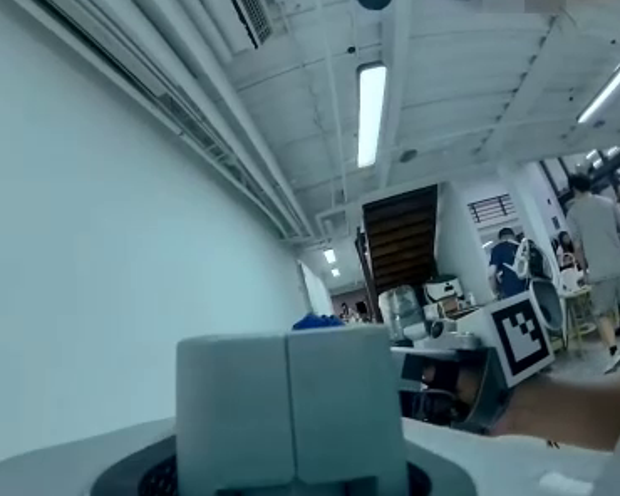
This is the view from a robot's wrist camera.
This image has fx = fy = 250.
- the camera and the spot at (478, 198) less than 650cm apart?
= Yep.
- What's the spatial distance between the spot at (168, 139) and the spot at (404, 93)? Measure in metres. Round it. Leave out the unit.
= 2.06
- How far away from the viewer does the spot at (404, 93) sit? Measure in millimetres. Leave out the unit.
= 2178
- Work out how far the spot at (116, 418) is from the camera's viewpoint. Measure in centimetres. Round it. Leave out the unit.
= 57
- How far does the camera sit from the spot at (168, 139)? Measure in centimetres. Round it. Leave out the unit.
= 152
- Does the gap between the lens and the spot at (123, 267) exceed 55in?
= Nope.
